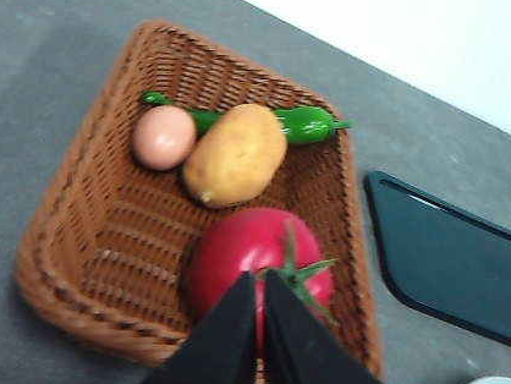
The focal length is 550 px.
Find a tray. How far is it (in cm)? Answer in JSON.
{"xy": [116, 226], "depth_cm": 35.0}
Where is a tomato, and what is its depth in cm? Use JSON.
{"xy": [248, 241], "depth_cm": 30.0}
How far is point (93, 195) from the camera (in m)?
0.33
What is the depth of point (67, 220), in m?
0.29
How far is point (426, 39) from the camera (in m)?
0.80
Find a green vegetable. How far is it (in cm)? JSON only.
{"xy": [306, 125], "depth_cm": 45.6}
